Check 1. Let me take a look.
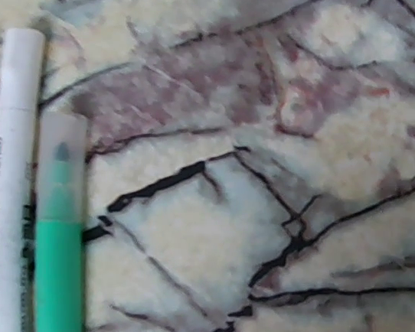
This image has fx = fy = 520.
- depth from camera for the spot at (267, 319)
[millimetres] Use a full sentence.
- Looking through the camera, the spot at (267, 319) is about 141 mm away.
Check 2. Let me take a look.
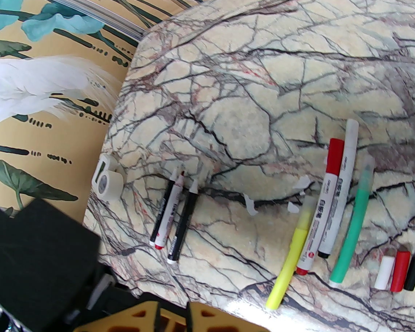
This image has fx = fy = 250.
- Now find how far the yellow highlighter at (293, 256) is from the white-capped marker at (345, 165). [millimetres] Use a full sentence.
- The estimated distance from the yellow highlighter at (293, 256) to the white-capped marker at (345, 165) is 106 mm.
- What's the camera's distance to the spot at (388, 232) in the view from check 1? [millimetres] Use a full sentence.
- Measured from the camera, the spot at (388, 232) in the view from check 1 is 133 mm away.
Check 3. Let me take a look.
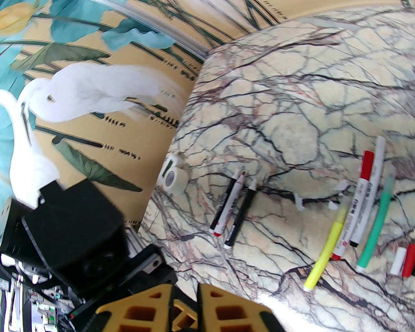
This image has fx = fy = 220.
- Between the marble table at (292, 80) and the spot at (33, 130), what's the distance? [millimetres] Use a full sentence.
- The real-world distance between the marble table at (292, 80) and the spot at (33, 130) is approximately 723 mm.
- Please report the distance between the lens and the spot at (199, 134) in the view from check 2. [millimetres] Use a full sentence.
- The range from the camera to the spot at (199, 134) in the view from check 2 is 388 mm.
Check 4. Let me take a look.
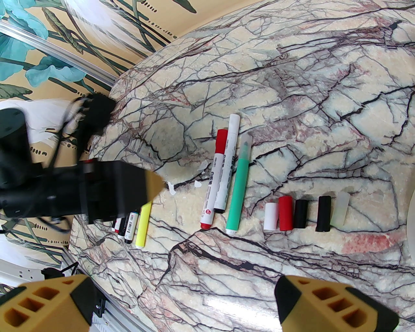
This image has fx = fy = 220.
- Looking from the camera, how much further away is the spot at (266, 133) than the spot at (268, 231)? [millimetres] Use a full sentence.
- Measured from the camera, the spot at (266, 133) sits behind the spot at (268, 231) by 41 mm.
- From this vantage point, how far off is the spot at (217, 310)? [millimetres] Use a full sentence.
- Along the camera's viewing axis, the spot at (217, 310) is 240 mm out.
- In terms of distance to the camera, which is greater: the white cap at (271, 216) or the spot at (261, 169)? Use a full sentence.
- Of the two, the white cap at (271, 216) and the spot at (261, 169), the farther is the spot at (261, 169).
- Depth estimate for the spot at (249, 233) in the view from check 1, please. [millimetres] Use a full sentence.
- Judging by eye, the spot at (249, 233) in the view from check 1 is 147 mm from the camera.
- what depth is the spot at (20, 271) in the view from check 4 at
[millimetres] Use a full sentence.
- Seen from the camera, the spot at (20, 271) in the view from check 4 lies at a depth of 325 mm.
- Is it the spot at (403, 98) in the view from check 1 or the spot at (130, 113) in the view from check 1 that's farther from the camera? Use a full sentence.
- Seen from the camera, of the spot at (403, 98) in the view from check 1 and the spot at (130, 113) in the view from check 1 the further one is the spot at (130, 113) in the view from check 1.
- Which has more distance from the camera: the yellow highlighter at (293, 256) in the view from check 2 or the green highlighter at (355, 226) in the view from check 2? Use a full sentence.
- Looking at the green highlighter at (355, 226) in the view from check 2 and the yellow highlighter at (293, 256) in the view from check 2, the one further back is the yellow highlighter.
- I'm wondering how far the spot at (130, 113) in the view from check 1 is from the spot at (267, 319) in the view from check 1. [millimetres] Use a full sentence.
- The segment joining the spot at (267, 319) in the view from check 1 and the spot at (130, 113) in the view from check 1 has a length of 79 mm.
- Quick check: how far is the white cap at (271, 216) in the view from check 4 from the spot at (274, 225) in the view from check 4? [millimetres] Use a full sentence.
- The vector from the white cap at (271, 216) in the view from check 4 to the spot at (274, 225) in the view from check 4 has a length of 11 mm.
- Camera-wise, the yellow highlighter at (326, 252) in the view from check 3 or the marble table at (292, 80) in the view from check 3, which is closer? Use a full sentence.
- Of the two, the yellow highlighter at (326, 252) in the view from check 3 and the marble table at (292, 80) in the view from check 3, the one nearest the camera is the yellow highlighter.
